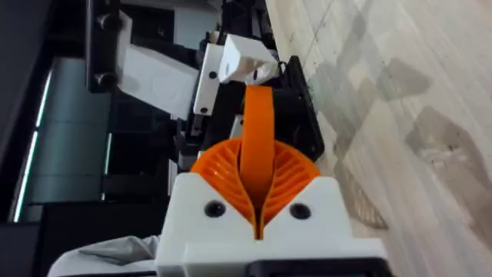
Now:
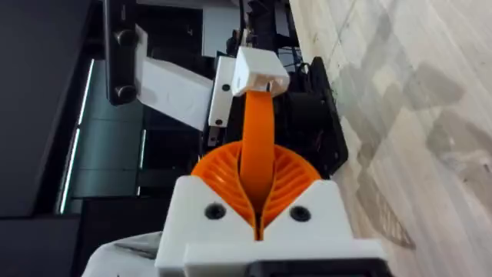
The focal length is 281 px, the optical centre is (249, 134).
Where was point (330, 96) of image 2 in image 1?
[306, 92]
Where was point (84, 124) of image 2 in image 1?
[43, 126]
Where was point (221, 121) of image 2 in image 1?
[206, 110]
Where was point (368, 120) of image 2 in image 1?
[343, 114]
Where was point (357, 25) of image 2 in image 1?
[333, 25]
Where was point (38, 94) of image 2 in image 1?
out of view
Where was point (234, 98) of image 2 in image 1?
[220, 85]
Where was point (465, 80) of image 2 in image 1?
[432, 72]
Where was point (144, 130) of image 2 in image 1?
[110, 133]
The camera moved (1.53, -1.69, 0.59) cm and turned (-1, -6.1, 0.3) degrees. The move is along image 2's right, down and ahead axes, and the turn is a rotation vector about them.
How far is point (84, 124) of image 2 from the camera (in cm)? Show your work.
Same point in image 1: (43, 126)
Lens distortion: small
With the camera's turn undone = (43, 126) rotated by (1, 6.1, -0.3) degrees = (86, 123)
Shift in x = 86 - 84 = 2 px, too small to triangulate
Estimated depth ≈ 300.8 cm
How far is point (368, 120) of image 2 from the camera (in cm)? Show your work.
Same point in image 1: (343, 114)
Lens distortion: small
With the camera's turn undone = (343, 114) rotated by (1, 6.1, -0.3) degrees = (378, 107)
Shift in y = 107 - 120 = -13 px
Pixels from centre = 107 - 134 = -27 px
Depth = (focal length · move down - pixels from centre · move ahead) / shift = (281 · (-1.69) - (-27) · 0.59) / (-13) = (-474.89 - (-15.93)) / (-13) = -458.96 / (-13) = 35.3 cm
